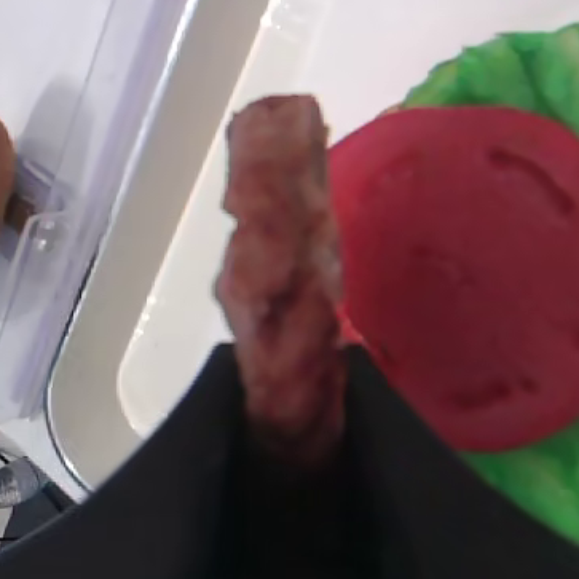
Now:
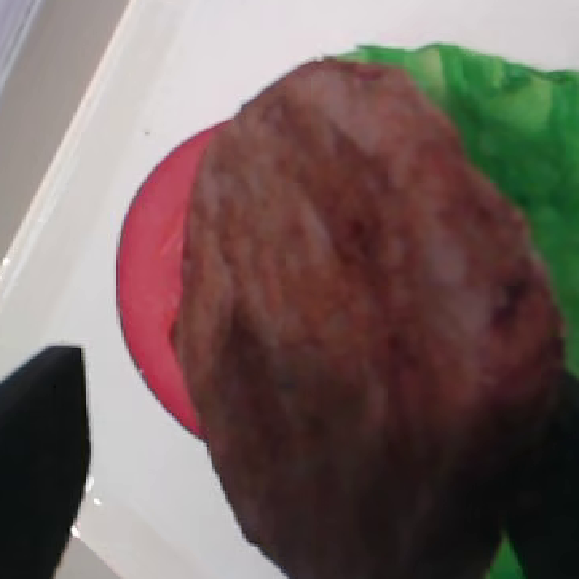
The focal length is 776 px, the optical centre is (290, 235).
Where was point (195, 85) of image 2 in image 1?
[331, 88]
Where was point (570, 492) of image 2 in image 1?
on the gripper
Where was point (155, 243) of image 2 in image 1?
hidden
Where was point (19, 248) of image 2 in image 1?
[174, 254]
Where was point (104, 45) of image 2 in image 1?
[243, 60]
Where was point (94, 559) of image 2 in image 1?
hidden
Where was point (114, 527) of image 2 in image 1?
hidden
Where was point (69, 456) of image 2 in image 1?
on the gripper
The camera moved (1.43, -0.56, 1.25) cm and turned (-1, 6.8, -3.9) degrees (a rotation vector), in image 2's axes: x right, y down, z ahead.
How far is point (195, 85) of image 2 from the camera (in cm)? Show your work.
Match in image 1: (331, 88)
Lens distortion: small
Without the rotation = (331, 88) rotated by (1, -6.8, 3.9) degrees = (249, 74)
Shift in x = 249 - 195 = 54 px
Pixels from centre = 249 - 290 = -41 px
Depth = (focal length * move right - pixels from centre * move ahead) / shift = (776 * 1.43 - (-41) * 1.25) / 54 = (1109.68 - (-51.25)) / 54 = 1160.93 / 54 = 21.5 cm
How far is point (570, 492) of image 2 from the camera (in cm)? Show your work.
Match in image 1: it moves with the camera, so can't triangulate
Depth by eye: about 9.3 cm
